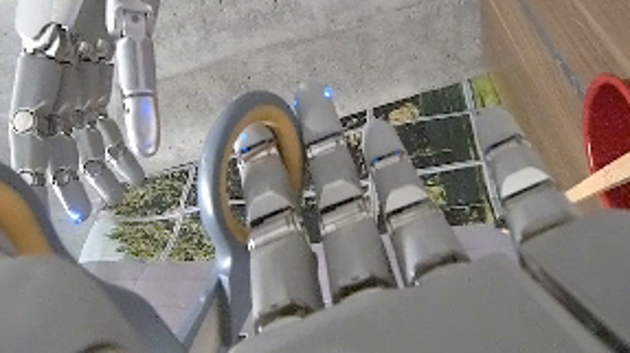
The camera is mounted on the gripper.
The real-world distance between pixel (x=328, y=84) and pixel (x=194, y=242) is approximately 16.3 inches.
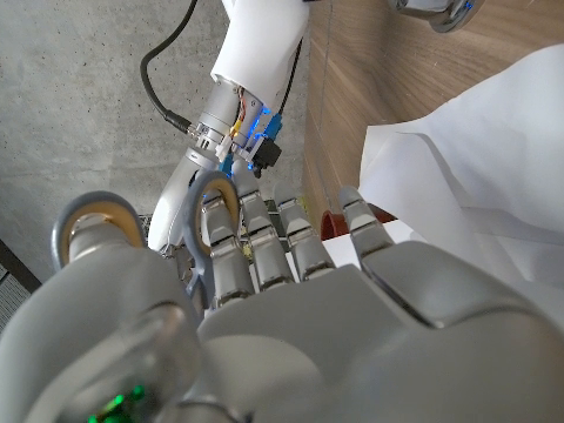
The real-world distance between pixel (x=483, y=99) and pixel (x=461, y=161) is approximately 2.0 inches.
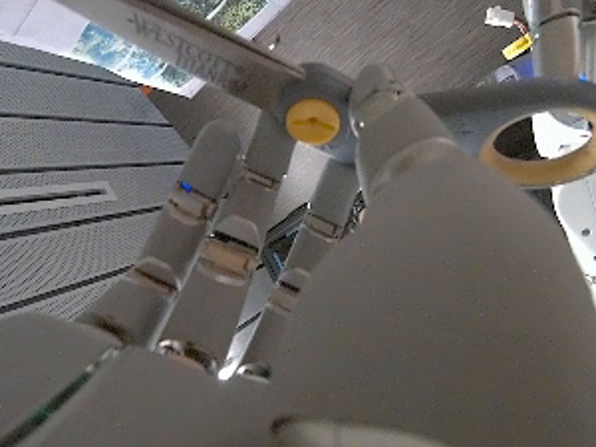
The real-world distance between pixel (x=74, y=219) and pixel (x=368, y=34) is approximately 51.2 inches.
